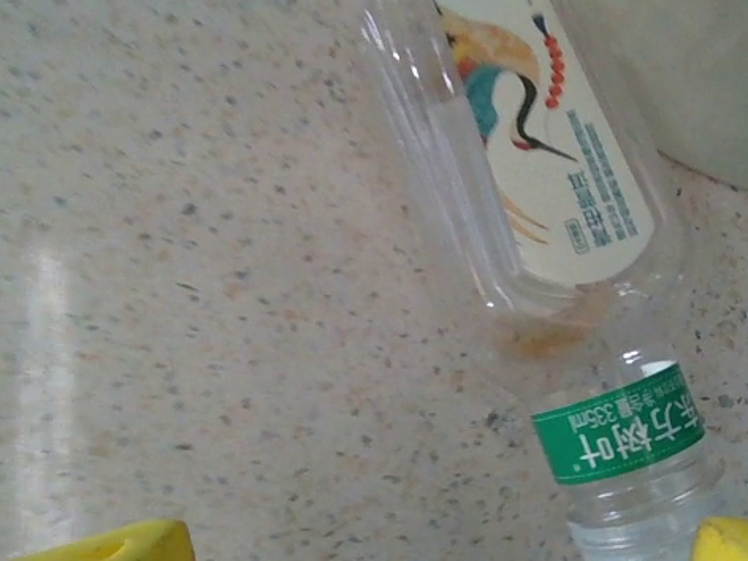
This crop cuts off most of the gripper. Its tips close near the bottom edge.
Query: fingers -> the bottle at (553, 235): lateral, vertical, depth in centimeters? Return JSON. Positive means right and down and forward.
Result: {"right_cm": 2.5, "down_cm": -2.8, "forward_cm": 6.4}
